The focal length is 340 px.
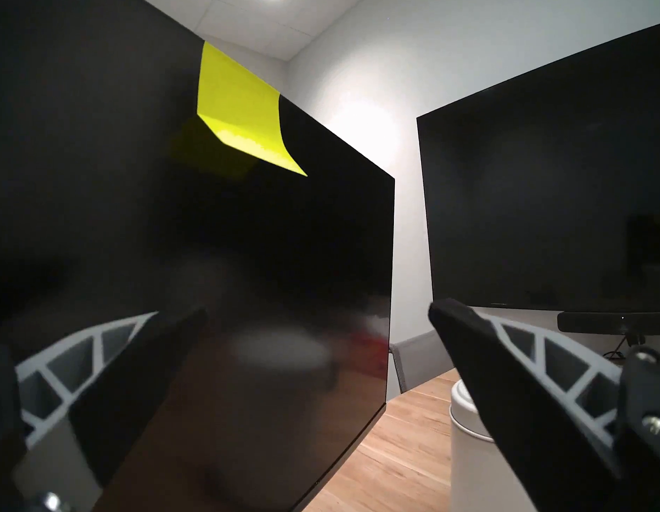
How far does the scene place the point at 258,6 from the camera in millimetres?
2203

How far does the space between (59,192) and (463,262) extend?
1605 millimetres

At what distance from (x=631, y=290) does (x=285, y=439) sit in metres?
1.302

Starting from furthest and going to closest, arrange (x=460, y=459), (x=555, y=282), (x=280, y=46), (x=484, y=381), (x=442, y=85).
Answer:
(x=280, y=46)
(x=442, y=85)
(x=555, y=282)
(x=460, y=459)
(x=484, y=381)

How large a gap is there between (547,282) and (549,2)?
122.1 centimetres

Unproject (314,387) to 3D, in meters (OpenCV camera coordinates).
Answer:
(-0.014, 0.120, 0.315)

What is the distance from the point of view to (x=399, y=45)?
1.927 m

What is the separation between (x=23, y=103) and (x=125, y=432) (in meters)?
0.117

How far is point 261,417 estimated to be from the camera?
0.809ft

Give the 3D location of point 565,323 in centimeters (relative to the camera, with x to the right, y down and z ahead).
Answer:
(87.2, 26.2, 121.2)

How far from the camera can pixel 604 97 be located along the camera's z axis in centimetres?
103.3

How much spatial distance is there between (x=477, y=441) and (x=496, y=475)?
0.044 metres

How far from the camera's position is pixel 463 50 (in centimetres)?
160.3

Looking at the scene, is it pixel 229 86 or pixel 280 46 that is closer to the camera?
pixel 229 86

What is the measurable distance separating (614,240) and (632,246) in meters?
0.062

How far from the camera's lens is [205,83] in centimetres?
17.3

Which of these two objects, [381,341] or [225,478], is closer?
[225,478]

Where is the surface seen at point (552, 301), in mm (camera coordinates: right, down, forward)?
(847, 184, 1259)

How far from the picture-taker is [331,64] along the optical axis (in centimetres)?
245.7

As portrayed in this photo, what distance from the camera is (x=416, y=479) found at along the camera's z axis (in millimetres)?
667

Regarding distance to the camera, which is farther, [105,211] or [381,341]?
[381,341]

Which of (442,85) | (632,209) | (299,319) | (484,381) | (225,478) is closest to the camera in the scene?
(484,381)

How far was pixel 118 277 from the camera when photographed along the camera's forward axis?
0.143 metres
